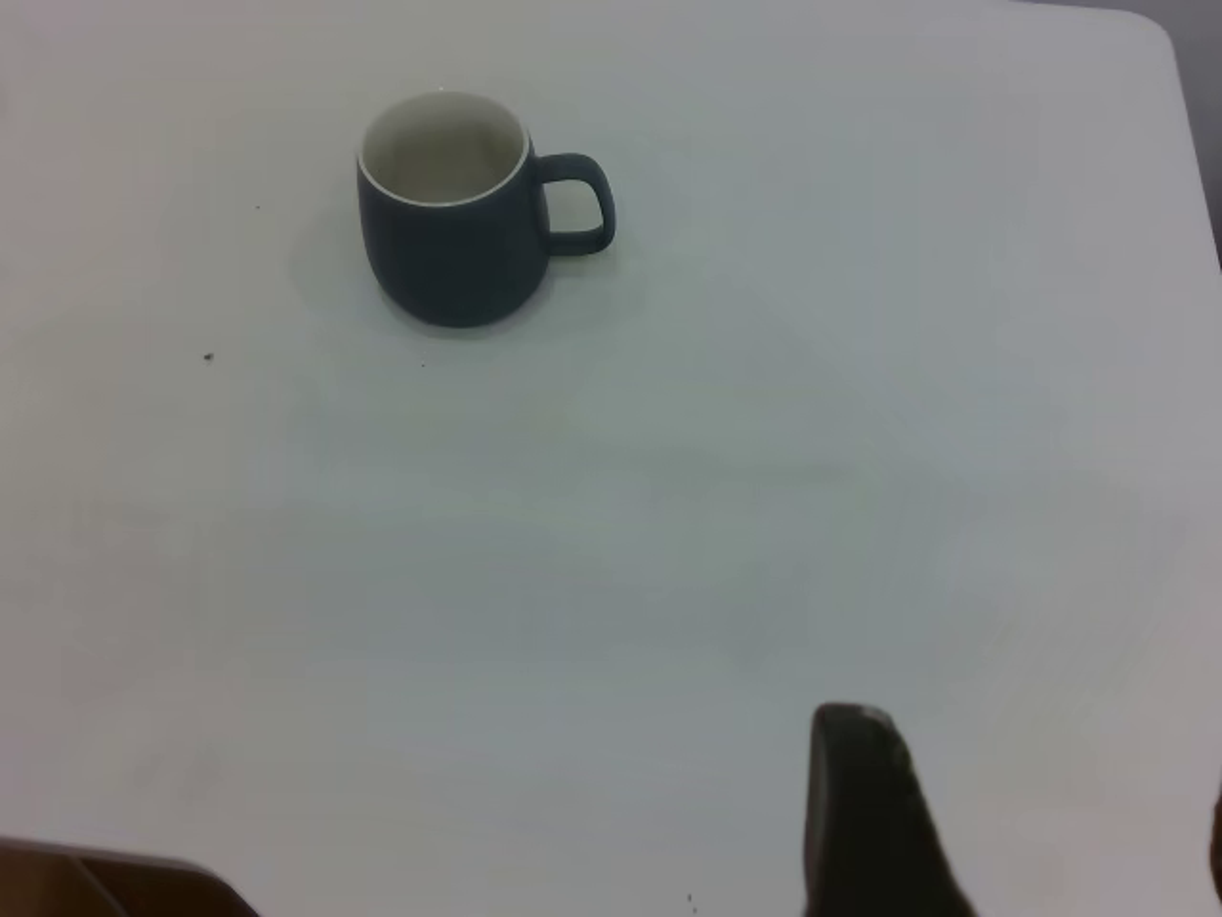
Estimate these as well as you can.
**Output the position of the handle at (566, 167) relative to the camera: x, y, z in metres, axes x forward, y left, z up.**
(0.582, 0.017, 0.151)

**In metres, what is the displacement from the camera's optical center to the cup? Use the axes x forward, y left, z up.**
(0.588, 0.075, 0.147)

